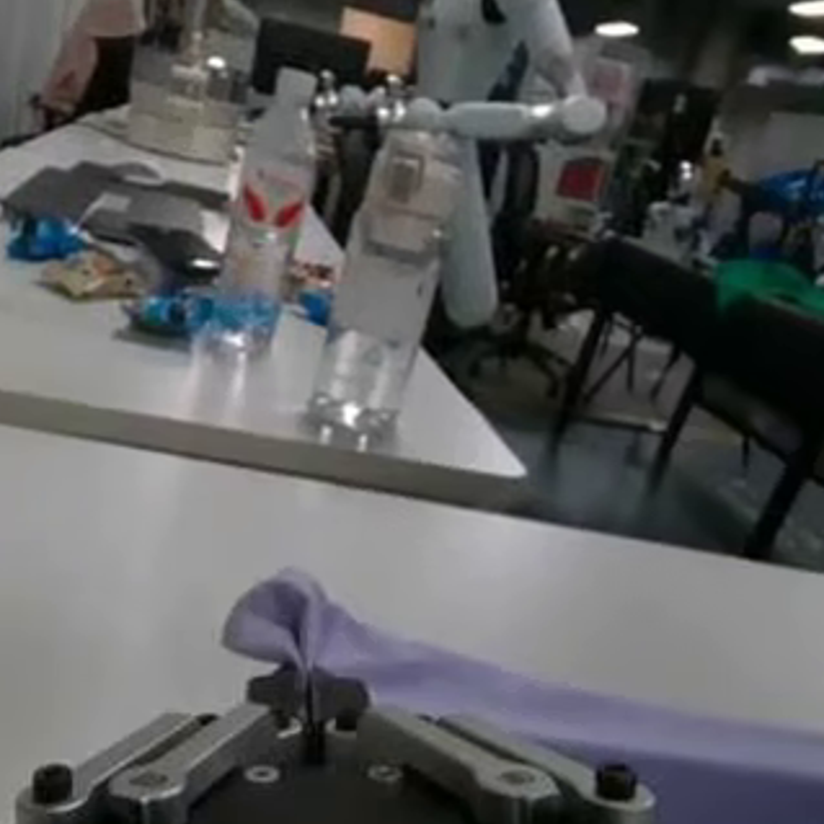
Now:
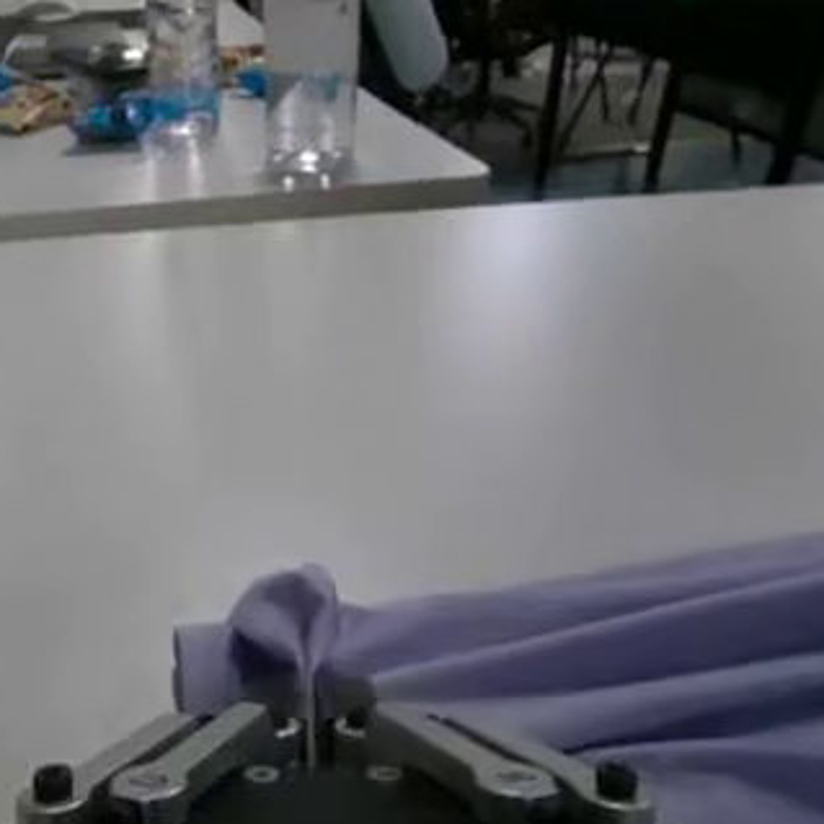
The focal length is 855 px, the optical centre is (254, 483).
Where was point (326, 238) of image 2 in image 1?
[351, 512]
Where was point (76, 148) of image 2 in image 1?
[126, 332]
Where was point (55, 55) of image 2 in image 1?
[133, 227]
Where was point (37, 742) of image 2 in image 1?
out of view
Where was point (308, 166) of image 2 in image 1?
[348, 419]
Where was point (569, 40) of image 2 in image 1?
[609, 315]
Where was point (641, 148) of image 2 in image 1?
[658, 427]
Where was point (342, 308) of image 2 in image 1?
[351, 608]
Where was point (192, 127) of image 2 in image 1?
[245, 339]
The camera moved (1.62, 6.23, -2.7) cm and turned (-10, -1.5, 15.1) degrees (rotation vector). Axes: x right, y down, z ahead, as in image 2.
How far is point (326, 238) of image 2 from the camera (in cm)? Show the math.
Match in image 1: (351, 512)
Lens distortion: small
Without the rotation = (351, 512) rotated by (10, 1.5, -15.1) degrees = (359, 334)
Parallax in y = 334 − 238 = 96 px
Pixels from centre = 334 − 483 = -149 px
Depth = (focal length × move down − pixels from centre × move ahead) ÷ parallax = (855 × 6.23 − (-149) × (-2.7)) ÷ 96 = (5326.65 − 402.3) ÷ 96 = 4924.35 ÷ 96 = 51.3 cm
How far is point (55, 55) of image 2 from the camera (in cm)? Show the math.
Match in image 1: (133, 227)
Lens distortion: small
Without the rotation = (133, 227) rotated by (10, 1.5, -15.1) degrees = (61, 98)
Parallax in y = 98 − 55 = 43 px
Pixels from centre = 98 − 483 = -385 px
Depth = (focal length × move down − pixels from centre × move ahead) ÷ parallax = (855 × 6.23 − (-385) × (-2.7)) ÷ 43 = (5326.65 − 1039.5) ÷ 43 = 4287.15 ÷ 43 = 99.7 cm
